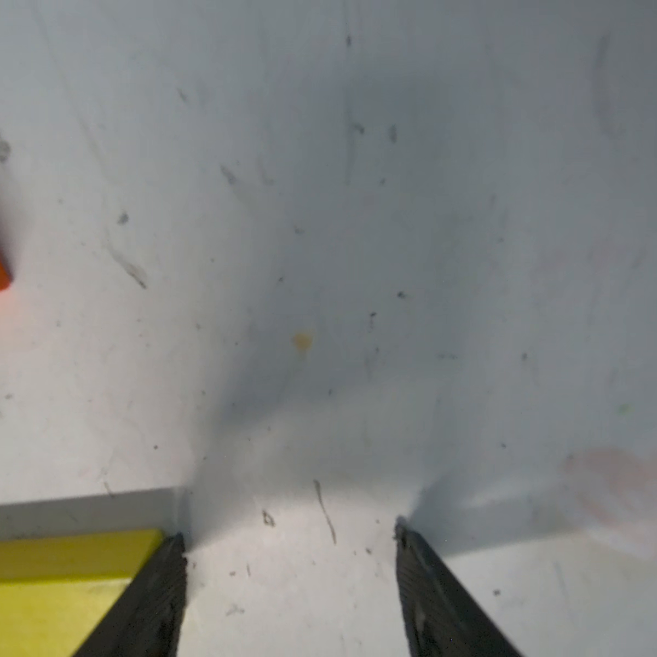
Tell me the sideways distance I'd have to cover to line up with the yellow block at [15, 598]. Report lengths in cm.
Best guess: 7 centimetres left.

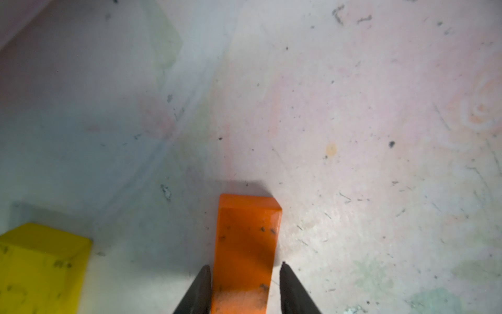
Tell me the sideways distance I'd have to cover to line up with the yellow block at [44, 255]. Report lengths in cm.
Best guess: 9 centimetres left.

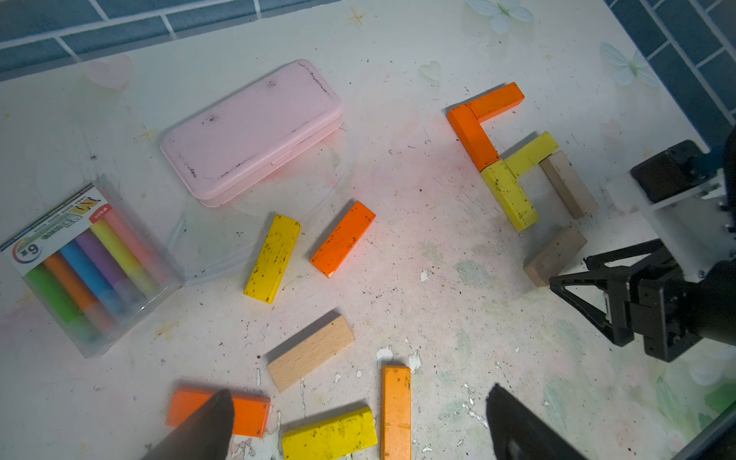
Tell me the sideways distance I'd have to cover to line up with the orange bar at [466, 125]. Report lengths in cm.
Best guess: 14 centimetres right.

